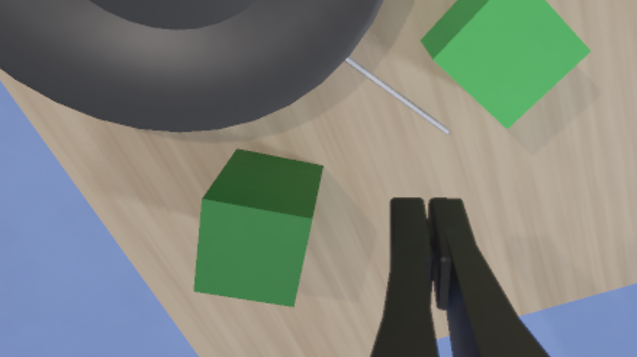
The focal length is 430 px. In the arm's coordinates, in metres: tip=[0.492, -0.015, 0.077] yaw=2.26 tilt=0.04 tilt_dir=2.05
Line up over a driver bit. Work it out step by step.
Driver bit: pixel (396, 95)
Spot straight below the gripper: (398, 100)
Error right in the image ~ -0.001 m
Error up in the image ~ 0.003 m
Image right, in the arm's axes = (cos(yaw), sin(yaw)) = (cos(2.26), sin(2.26)) = (-0.636, 0.772)
Image up, in the arm's axes = (-sin(yaw), cos(yaw)) = (-0.772, -0.636)
Move = error right * image right + error up * image up = -0.001 * (-0.636, 0.772) + 0.003 * (-0.772, -0.636) = (-0.002, -0.003) m
Target = tip + move = (0.492, -0.015) + (-0.002, -0.003) = (0.490, -0.018) m
Distance to move = sqrt((-0.002)**2 + (-0.003)**2) = 0.004 m
Lined up to begin with (within 0.02 m)? 0.004 < 0.02, so yes
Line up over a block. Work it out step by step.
Block: pixel (504, 44)
Spot straight below the gripper: (398, 100)
Error right in the image ~ 0.035 m
Error up in the image ~ 0.033 m
Image right, in the arm's axes = (cos(yaw), sin(yaw)) = (cos(2.26), sin(2.26)) = (-0.636, 0.772)
Image up, in the arm's axes = (-sin(yaw), cos(yaw)) = (-0.772, -0.636)
Move = error right * image right + error up * image up = 0.035 * (-0.636, 0.772) + 0.033 * (-0.772, -0.636) = (-0.048, 0.006) m
Target = tip + move = (0.492, -0.015) + (-0.048, 0.006) = (0.444, -0.009) m
Distance to move = sqrt((-0.048)**2 + 0.006**2) = 0.048 m
Lined up to begin with (within 0.02 m)? 0.048 >= 0.02, so no
